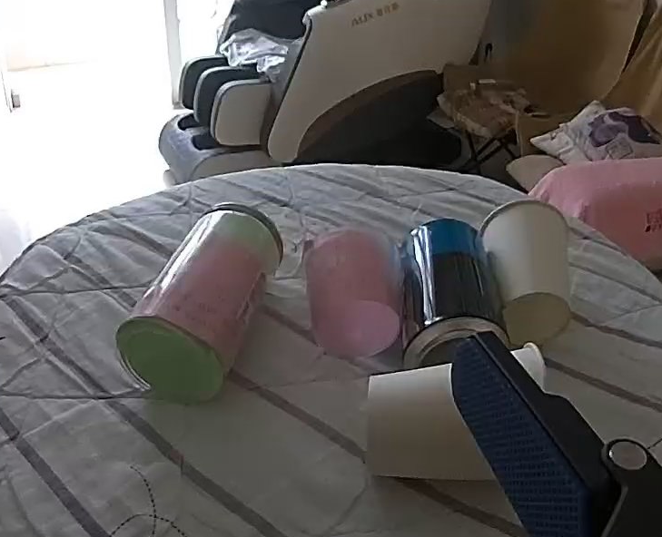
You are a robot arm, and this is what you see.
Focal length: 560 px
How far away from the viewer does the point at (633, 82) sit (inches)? Roughly 58.5 inches.
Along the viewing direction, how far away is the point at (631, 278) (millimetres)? Roughly 434 millimetres.
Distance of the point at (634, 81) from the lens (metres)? Roughly 1.482 metres.
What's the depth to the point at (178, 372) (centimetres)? Roughly 30.7 centimetres.
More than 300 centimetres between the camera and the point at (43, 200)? No.
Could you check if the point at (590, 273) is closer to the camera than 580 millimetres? Yes.
